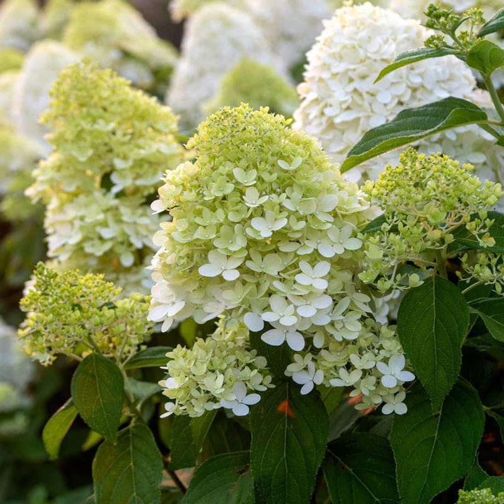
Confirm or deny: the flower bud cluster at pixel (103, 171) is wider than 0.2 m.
No
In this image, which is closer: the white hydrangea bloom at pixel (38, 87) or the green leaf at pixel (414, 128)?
The green leaf
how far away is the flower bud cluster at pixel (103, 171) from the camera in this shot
~0.778 m
